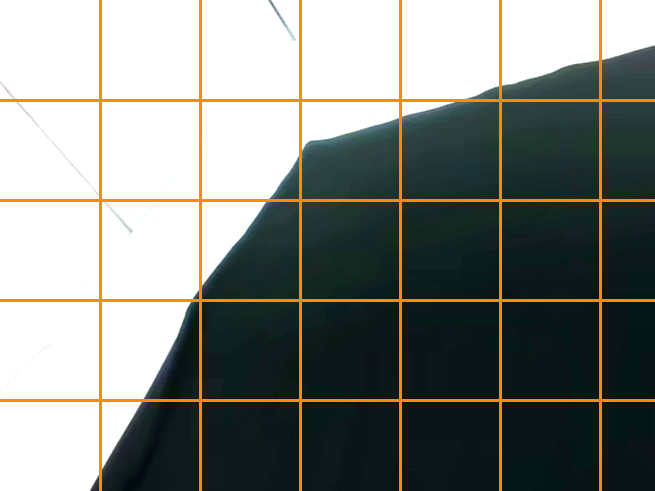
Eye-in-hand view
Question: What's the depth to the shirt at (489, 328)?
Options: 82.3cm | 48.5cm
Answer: 48.5cm

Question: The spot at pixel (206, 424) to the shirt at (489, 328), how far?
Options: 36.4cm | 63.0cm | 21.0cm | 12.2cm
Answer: 21.0cm

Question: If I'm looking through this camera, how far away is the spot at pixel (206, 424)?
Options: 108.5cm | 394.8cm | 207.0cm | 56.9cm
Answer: 56.9cm

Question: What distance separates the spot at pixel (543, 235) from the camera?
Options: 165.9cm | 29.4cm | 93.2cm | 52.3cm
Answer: 52.3cm

